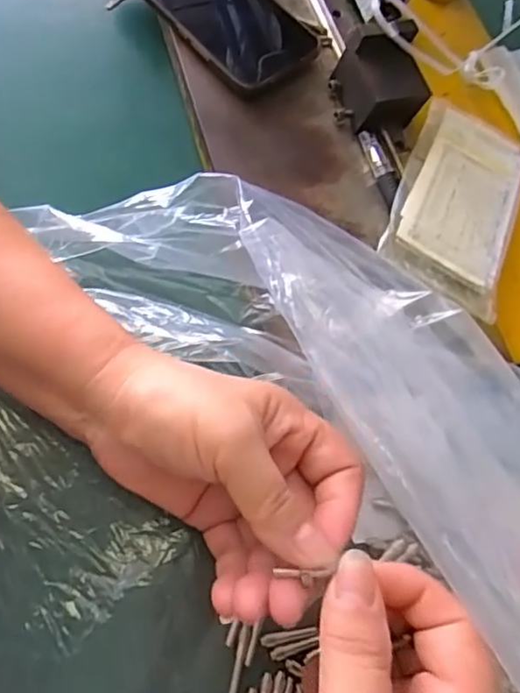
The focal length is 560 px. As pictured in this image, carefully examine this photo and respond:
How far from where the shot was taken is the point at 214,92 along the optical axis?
0.374 m

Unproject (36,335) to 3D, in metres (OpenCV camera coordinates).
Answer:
(-0.106, -0.006, 0.248)

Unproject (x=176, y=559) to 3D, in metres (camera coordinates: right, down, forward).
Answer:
(-0.048, 0.103, 0.301)

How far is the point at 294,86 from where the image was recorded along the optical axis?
389 mm

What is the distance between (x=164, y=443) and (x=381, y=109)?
0.258 meters

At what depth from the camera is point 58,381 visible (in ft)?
0.829

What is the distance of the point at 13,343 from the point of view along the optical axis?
0.249m

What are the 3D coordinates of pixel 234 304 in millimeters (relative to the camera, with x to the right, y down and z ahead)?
(-20, -29, 339)

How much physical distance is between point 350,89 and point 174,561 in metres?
0.314

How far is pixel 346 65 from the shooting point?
37.9 centimetres

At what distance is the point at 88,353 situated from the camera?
0.252 m

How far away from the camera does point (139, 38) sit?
0.391 m

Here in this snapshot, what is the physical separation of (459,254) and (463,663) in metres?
0.210

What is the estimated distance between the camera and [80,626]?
0.926 feet

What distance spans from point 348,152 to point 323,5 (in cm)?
12.2

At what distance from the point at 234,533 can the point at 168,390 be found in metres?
0.080

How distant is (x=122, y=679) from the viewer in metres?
0.285

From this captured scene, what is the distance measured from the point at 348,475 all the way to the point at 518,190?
0.242 metres
